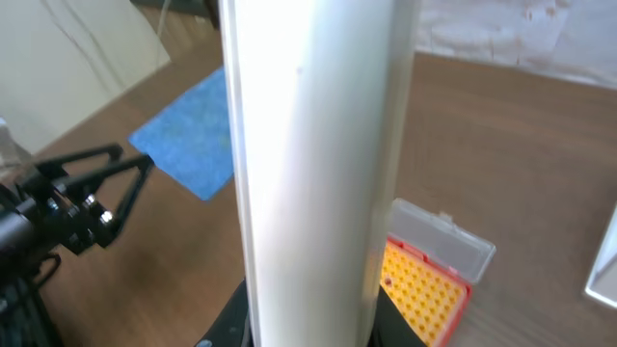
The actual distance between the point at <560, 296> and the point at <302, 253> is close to 37.8 centimeters.
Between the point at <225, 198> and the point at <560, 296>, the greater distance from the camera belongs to the point at <225, 198>.
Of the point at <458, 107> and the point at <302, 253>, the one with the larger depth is the point at <458, 107>.
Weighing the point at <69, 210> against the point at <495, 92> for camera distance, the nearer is the point at <69, 210>.
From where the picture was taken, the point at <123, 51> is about 148.8 centimeters away.
